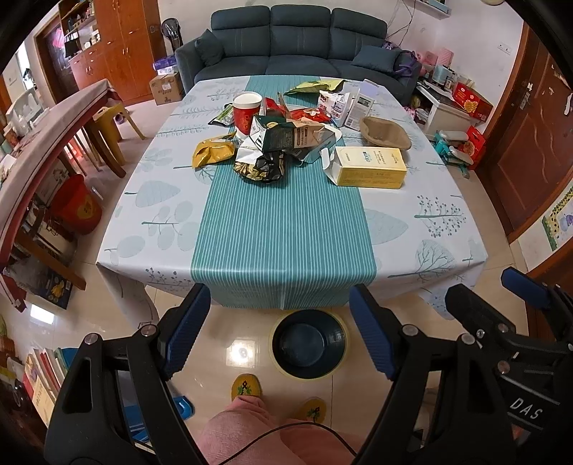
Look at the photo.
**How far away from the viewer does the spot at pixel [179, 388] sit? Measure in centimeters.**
Close to 65.5 cm.

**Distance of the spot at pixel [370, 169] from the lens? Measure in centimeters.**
30.0 cm or so.

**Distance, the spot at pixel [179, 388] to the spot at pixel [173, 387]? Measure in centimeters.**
The distance is about 2.8 cm.

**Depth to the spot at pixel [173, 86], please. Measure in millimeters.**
About 1770 mm from the camera.

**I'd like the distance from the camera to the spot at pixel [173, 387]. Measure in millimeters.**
Around 656 mm.

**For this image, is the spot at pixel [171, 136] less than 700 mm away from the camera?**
Yes

